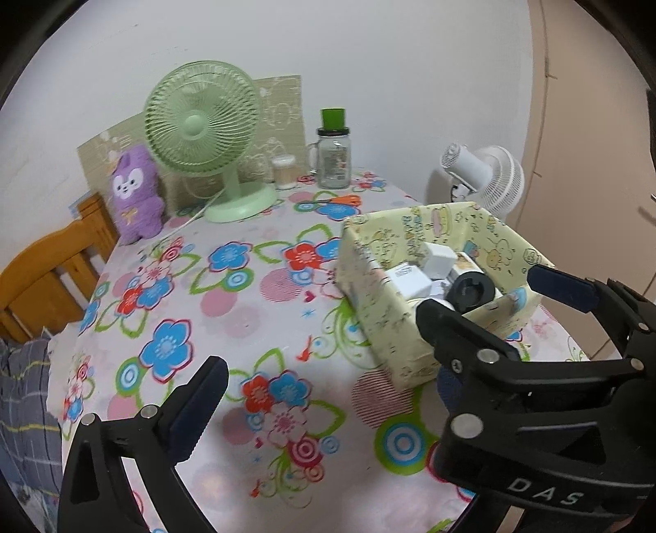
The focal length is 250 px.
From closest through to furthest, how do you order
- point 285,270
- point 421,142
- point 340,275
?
1. point 340,275
2. point 285,270
3. point 421,142

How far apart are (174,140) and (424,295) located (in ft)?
1.44

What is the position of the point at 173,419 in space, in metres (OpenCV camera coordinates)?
(-0.052, 0.043, 0.062)

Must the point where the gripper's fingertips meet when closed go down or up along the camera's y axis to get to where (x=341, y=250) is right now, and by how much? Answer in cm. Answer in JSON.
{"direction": "up", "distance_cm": 7.3}

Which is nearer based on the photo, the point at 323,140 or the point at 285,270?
the point at 285,270

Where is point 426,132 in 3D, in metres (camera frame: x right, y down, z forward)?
(0.310, -0.500, 0.667)

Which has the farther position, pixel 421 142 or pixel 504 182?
pixel 421 142

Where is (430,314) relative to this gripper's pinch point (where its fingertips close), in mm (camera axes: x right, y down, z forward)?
(42, -23, -32)

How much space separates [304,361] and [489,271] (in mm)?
254

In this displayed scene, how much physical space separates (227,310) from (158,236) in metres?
0.33

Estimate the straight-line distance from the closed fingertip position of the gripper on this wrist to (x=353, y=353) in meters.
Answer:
0.13

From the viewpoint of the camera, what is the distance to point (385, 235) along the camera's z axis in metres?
0.27

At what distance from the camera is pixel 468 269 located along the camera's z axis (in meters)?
0.29

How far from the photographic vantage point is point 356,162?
0.67 m

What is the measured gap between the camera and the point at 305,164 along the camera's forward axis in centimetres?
61.4

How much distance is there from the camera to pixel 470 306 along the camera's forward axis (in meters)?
0.25

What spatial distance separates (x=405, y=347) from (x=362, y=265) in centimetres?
8.1

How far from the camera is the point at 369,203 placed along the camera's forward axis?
1.603 feet

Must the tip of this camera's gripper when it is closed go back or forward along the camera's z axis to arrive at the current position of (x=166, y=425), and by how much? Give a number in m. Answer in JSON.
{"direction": "back", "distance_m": 0.072}

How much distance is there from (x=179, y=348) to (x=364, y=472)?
241 mm

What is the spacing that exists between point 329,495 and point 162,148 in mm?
514

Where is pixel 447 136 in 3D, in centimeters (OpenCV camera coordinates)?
(40.5, -52.1, 69.7)

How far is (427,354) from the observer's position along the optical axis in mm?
159

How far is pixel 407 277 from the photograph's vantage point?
27.6cm

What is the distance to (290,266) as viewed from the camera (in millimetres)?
354

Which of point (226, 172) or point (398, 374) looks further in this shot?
point (226, 172)

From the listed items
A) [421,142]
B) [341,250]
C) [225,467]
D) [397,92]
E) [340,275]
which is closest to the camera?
[225,467]
